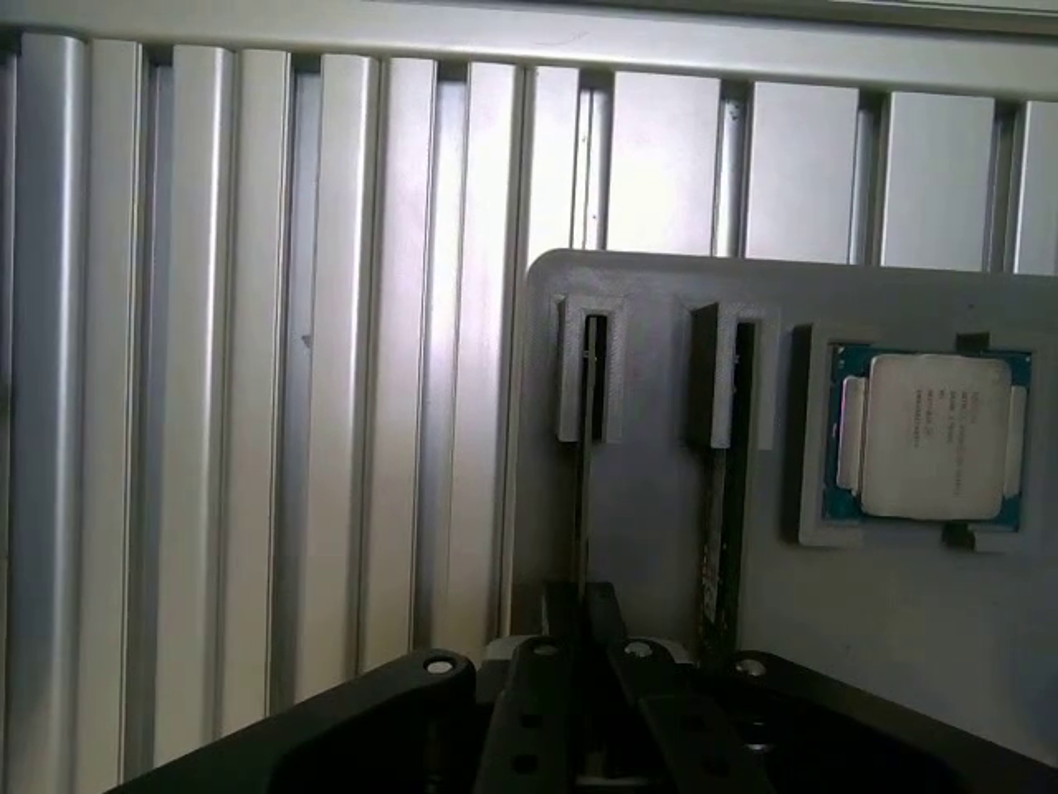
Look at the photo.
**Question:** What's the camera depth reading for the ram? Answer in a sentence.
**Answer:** The estimated depth of the ram from the camera is 17.2 centimetres.

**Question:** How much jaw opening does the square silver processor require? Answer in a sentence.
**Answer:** Width-wise, the square silver processor comes in at 3.9 centimetres.

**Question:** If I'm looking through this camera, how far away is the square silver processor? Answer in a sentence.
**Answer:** The picture puts the square silver processor at a depth of 16.6 centimetres.

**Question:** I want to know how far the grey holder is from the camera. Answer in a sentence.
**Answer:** The camera is separated from the grey holder by 17.6 centimetres.

